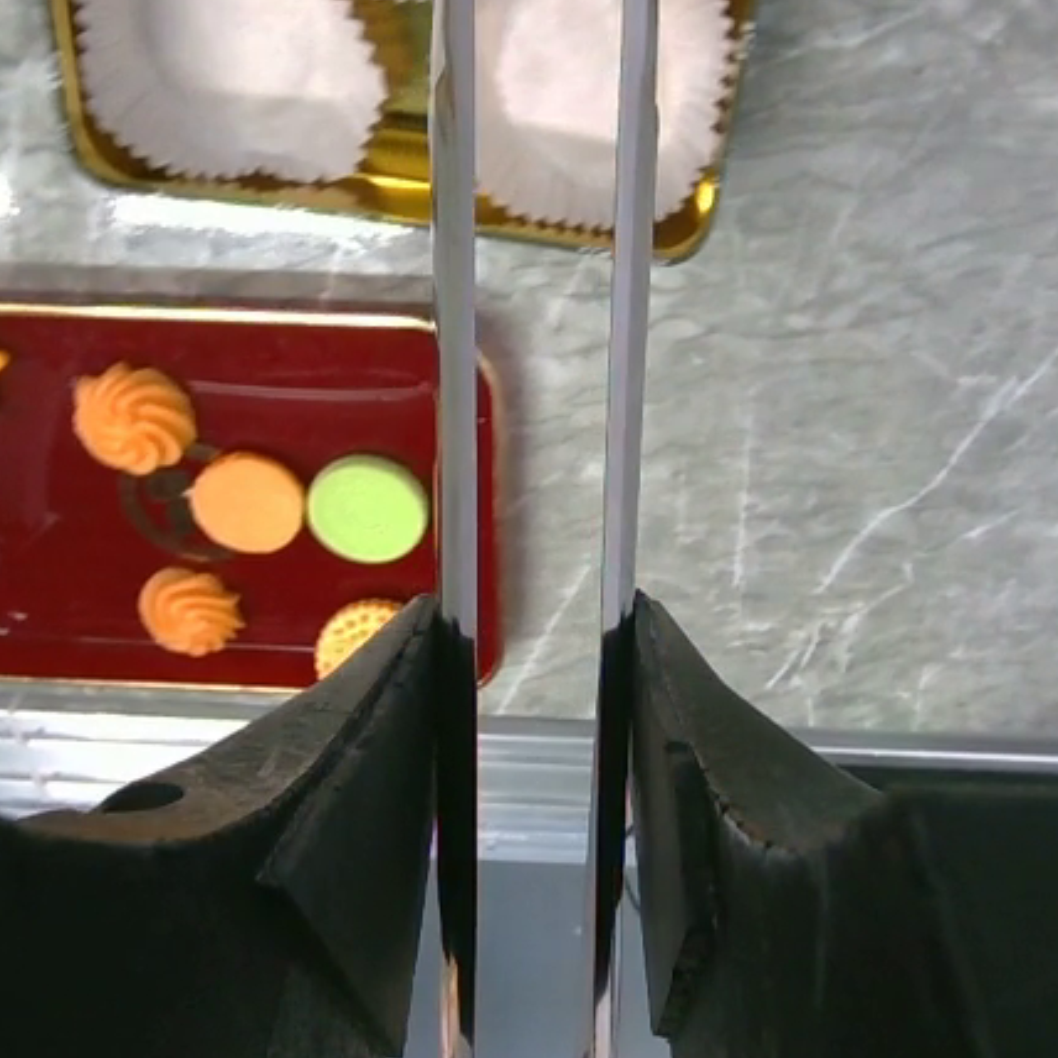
Before I do anything, I need to know how wide the orange swirl cookie near 132,411 is.
(A) 2.7 centimeters
(B) 8.9 centimeters
(C) 4.0 centimeters
(D) 6.0 centimeters
C
Please determine how far apart the dotted orange cookie near 349,621 and the red rectangular tray near 21,552 are.
(A) 9.6 centimeters
(B) 13.5 centimeters
B
which one is more distant the orange swirl cookie near 132,411 or the red rectangular tray near 21,552
(A) the orange swirl cookie
(B) the red rectangular tray
B
